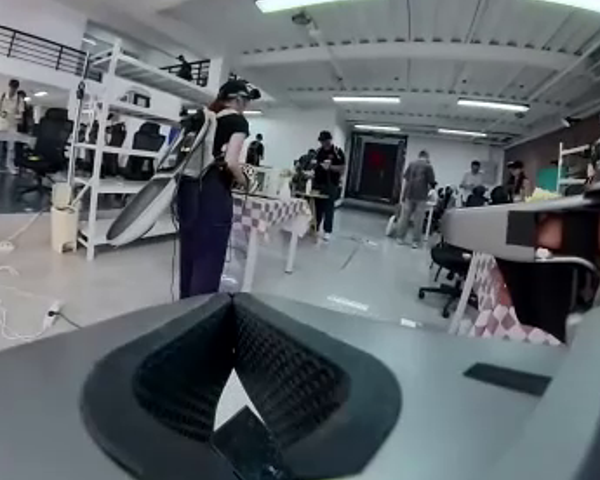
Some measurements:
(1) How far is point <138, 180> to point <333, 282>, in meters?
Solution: ~2.60 m
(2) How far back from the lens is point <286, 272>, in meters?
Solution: ~2.83 m
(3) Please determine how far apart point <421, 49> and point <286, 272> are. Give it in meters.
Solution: ~3.24 m
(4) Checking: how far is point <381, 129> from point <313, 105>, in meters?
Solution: ~1.61 m
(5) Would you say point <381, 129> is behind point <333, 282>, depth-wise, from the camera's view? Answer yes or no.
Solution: Yes
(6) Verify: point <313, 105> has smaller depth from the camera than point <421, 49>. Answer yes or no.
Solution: No
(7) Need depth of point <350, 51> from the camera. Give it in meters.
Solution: ~3.07 m
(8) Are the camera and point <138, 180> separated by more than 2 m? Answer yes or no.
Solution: Yes
